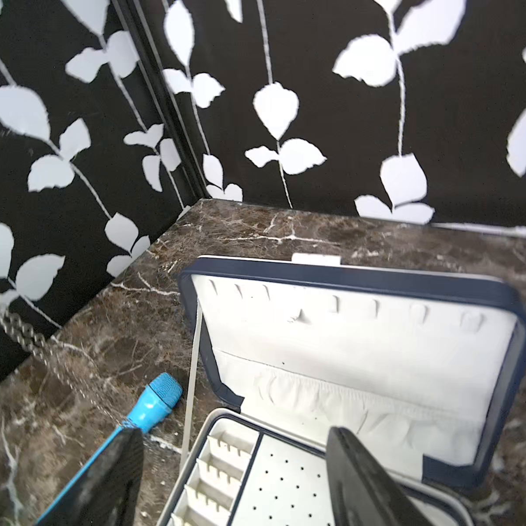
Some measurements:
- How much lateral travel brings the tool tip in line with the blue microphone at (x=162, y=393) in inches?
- left 3.7 inches
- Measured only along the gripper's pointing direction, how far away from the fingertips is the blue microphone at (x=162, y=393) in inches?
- approx. 8.8 inches
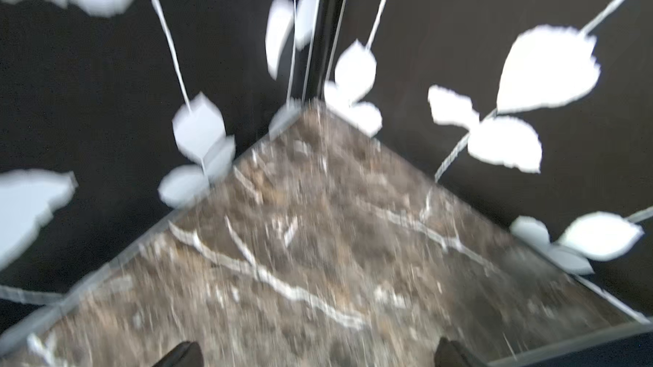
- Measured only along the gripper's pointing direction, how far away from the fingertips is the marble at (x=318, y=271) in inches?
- approx. 8.0 inches
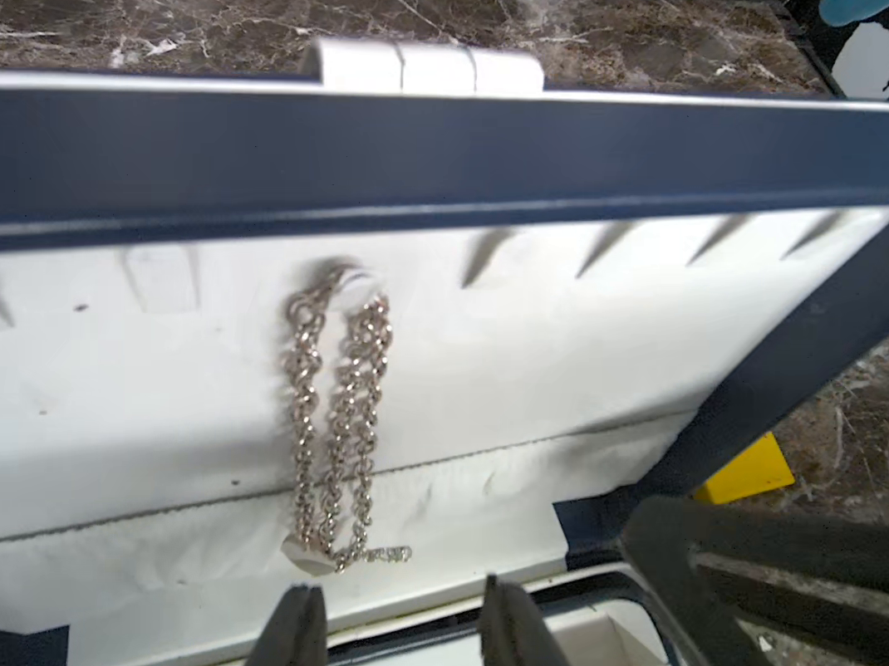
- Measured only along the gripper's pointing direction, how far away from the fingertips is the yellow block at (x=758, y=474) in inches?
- approx. 6.8 inches
